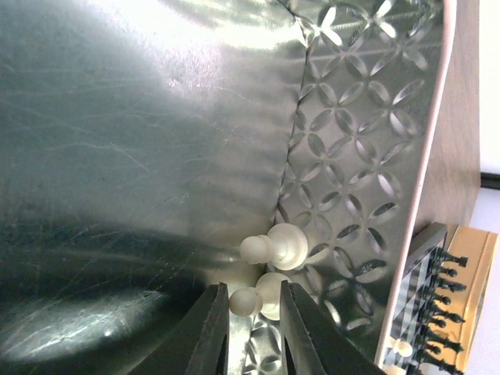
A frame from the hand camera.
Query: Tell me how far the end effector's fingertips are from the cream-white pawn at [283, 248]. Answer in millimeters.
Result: 20 millimeters in a straight line.
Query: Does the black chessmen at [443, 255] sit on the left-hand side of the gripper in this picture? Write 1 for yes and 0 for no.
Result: 0
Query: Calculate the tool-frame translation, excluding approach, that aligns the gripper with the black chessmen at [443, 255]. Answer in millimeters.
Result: It's 205 millimeters right and 131 millimeters down.
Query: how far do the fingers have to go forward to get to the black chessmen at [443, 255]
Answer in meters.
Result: Looks like 0.197 meters.
